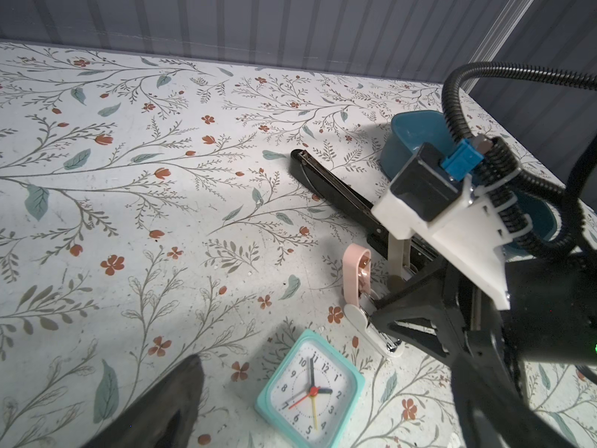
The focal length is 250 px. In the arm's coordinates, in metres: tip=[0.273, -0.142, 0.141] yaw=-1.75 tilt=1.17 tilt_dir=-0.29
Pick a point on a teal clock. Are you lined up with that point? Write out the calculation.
Teal clock: at (307, 398)
Where the gripper would land if lowered straight down: (283, 404)
Error right in the picture ≈ 0.017 m
Error up in the picture ≈ 0.004 m
Picture right, in the arm's axes = (cos(yaw), sin(yaw)) = (cos(-1.75), sin(-1.75)) = (-0.178, -0.984)
Picture up, in the arm's axes = (-sin(yaw), cos(yaw)) = (0.984, -0.178)
Move = error right × picture right + error up × picture up = 0.017 × (-0.178, -0.984) + 0.004 × (0.984, -0.178) = (0.001, -0.017) m
Goal = tip + move = (0.273, -0.142) + (0.001, -0.017) = (0.274, -0.159) m
Length of the move = √(0.001² + (-0.017)²) = 0.017 m
Lined up (within 0.02 m)? 0.017 < 0.02, so yes
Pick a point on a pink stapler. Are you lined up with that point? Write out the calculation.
Pink stapler: at (359, 296)
Where the gripper would land if lowered straight down: (283, 404)
Error right in the picture ≈ 0.063 m
Error up in the picture ≈ 0.080 m
Picture right, in the arm's axes = (cos(yaw), sin(yaw)) = (cos(-1.75), sin(-1.75)) = (-0.178, -0.984)
Picture up, in the arm's axes = (-sin(yaw), cos(yaw)) = (0.984, -0.178)
Move = error right × picture right + error up × picture up = 0.063 × (-0.178, -0.984) + 0.080 × (0.984, -0.178) = (0.068, -0.076) m
Goal = tip + move = (0.273, -0.142) + (0.068, -0.076) = (0.341, -0.218) m
Length of the move = √(0.068² + (-0.076)²) = 0.102 m
Lined up (within 0.02 m)? 0.102 ≥ 0.02, so no
